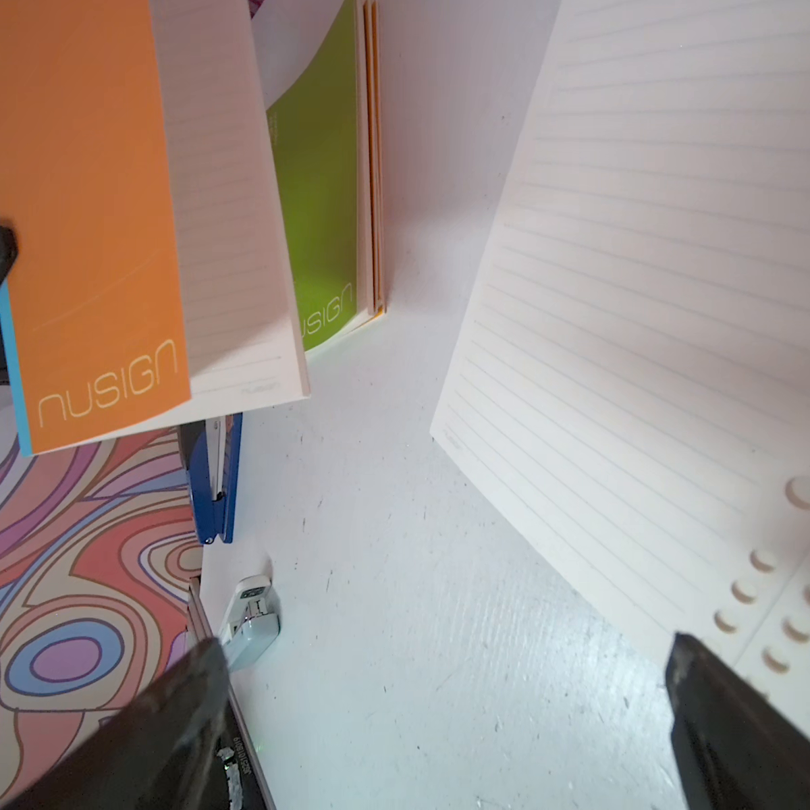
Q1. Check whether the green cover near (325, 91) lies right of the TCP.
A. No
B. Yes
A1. A.

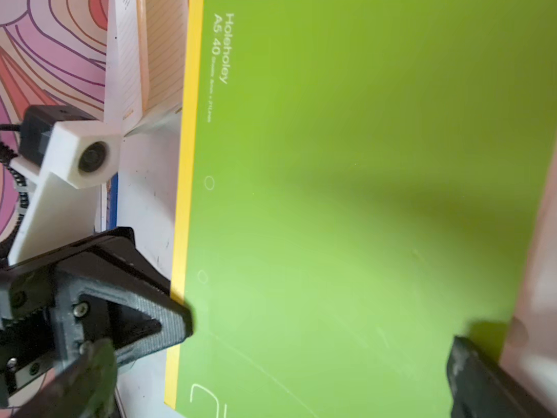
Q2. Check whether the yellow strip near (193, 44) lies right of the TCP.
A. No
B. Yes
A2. A.

